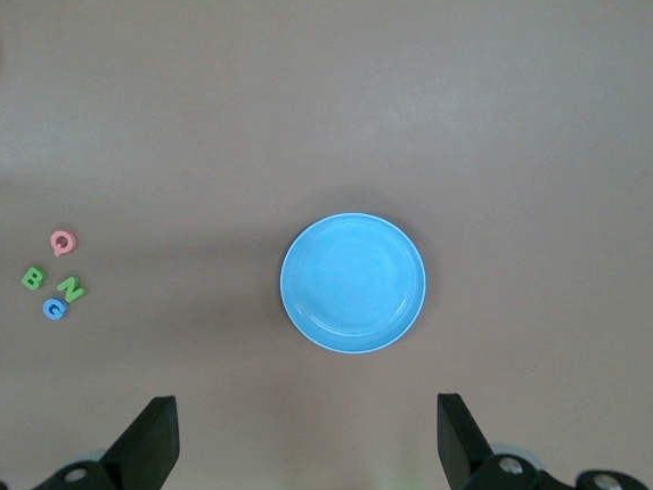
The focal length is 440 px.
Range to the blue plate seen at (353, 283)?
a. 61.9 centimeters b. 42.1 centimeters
a. 61.9 centimeters
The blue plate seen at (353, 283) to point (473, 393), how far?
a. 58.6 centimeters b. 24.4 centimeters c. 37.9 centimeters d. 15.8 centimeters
b. 24.4 centimeters
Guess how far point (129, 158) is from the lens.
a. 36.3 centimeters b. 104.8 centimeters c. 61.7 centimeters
c. 61.7 centimeters
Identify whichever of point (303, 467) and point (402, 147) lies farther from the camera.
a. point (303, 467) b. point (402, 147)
a. point (303, 467)
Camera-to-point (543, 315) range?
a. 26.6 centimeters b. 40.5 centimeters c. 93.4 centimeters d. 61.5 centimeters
d. 61.5 centimeters
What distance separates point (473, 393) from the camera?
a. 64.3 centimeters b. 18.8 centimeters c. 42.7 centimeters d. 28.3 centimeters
a. 64.3 centimeters
